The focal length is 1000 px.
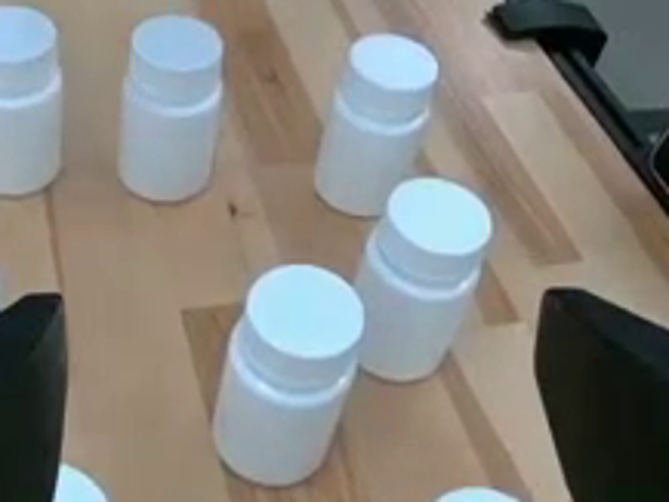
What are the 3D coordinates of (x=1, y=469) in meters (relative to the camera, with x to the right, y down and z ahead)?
(-0.028, 0.018, 0.082)

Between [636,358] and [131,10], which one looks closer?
[636,358]

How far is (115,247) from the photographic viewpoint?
1.295 ft

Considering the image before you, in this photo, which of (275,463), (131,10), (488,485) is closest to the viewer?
(275,463)

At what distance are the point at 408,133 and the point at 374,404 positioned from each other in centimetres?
10.9

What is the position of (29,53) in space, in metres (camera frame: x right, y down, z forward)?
(-0.114, -0.073, 0.358)

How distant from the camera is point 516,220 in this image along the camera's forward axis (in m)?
0.452

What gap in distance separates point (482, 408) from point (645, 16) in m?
2.105

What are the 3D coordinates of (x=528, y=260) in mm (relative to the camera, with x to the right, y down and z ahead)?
(81, 3, 437)

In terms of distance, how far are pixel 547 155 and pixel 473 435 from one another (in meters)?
0.169

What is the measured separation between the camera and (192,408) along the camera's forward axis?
0.353 m

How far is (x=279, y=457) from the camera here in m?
0.325

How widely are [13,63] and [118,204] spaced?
80mm

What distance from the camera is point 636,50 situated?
86.03 inches

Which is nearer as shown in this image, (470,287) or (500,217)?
(470,287)

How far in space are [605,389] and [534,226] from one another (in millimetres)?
362

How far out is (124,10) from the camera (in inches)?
19.85

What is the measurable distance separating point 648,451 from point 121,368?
0.290 m

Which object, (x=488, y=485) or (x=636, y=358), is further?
(x=488, y=485)

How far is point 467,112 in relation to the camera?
49.9 cm

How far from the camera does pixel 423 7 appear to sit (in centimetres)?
55.7

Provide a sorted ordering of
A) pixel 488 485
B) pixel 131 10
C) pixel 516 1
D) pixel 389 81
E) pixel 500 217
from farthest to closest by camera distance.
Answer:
pixel 516 1, pixel 131 10, pixel 500 217, pixel 389 81, pixel 488 485

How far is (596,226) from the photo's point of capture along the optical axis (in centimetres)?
45.9
